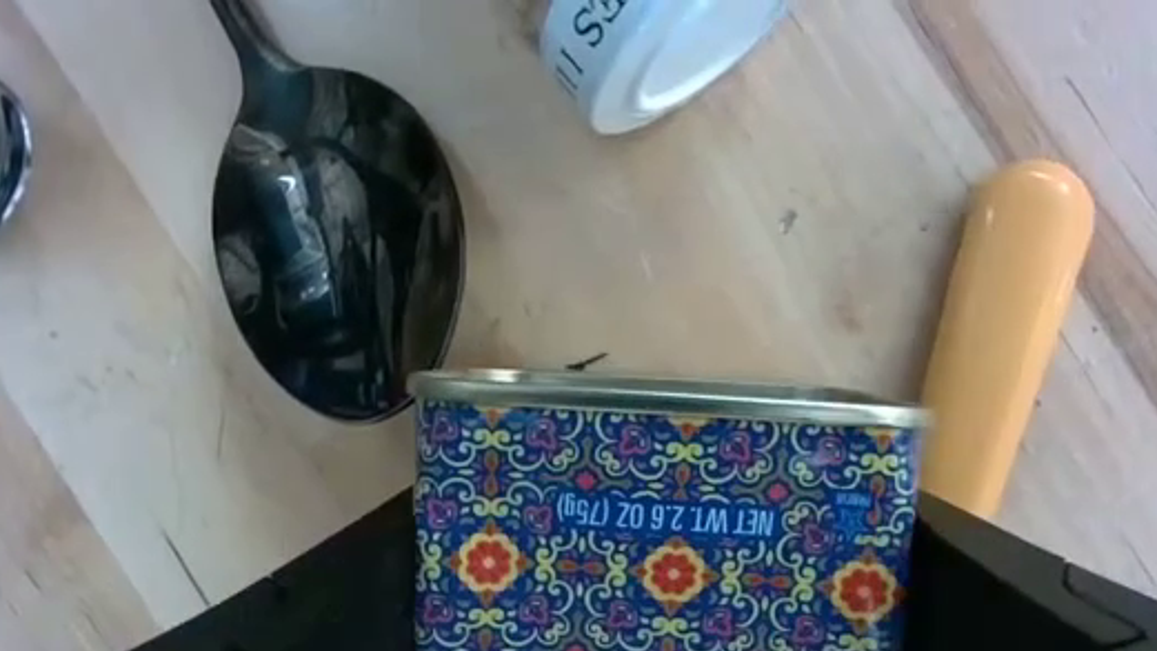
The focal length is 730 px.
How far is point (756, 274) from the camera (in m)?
0.126
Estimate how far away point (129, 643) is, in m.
0.142
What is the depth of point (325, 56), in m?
0.130
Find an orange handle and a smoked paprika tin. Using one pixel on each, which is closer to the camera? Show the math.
Orange handle: at (1004, 312), depth ≈ 11.7 cm
Smoked paprika tin: at (665, 554), depth ≈ 8.2 cm
Compare the depths: 8.2 < 11.7
Answer: smoked paprika tin
